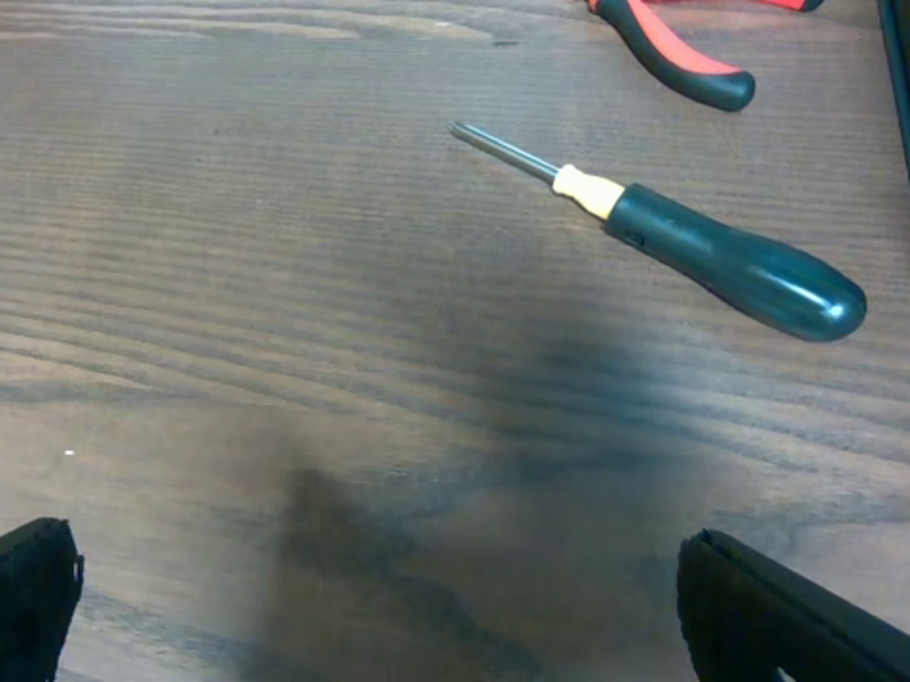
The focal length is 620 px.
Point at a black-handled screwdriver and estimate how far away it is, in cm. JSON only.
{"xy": [719, 269], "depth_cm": 18.7}
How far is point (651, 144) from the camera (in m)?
0.23
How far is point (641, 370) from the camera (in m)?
0.19
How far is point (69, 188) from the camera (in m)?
0.26
